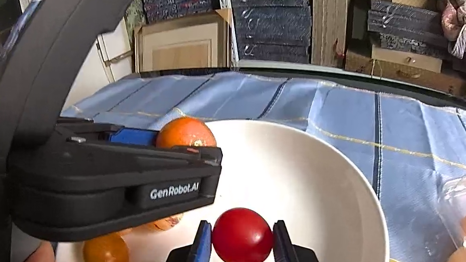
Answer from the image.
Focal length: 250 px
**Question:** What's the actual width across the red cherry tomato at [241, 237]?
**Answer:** About 30 mm

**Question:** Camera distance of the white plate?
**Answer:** About 231 mm

